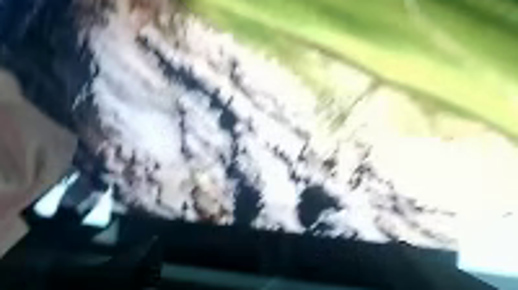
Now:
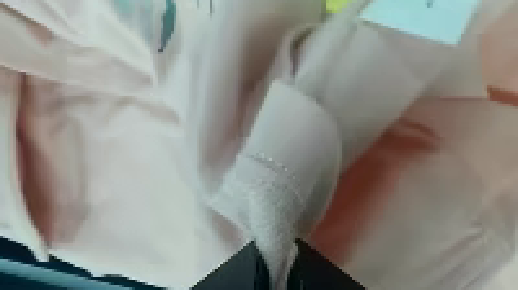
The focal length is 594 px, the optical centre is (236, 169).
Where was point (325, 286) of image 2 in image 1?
on the gripper
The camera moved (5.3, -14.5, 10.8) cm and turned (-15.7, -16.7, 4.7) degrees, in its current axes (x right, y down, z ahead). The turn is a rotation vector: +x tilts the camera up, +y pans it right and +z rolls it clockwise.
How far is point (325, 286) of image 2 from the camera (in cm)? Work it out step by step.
In image 1: it moves with the camera, so can't triangulate
Depth by eye ~ 13.0 cm
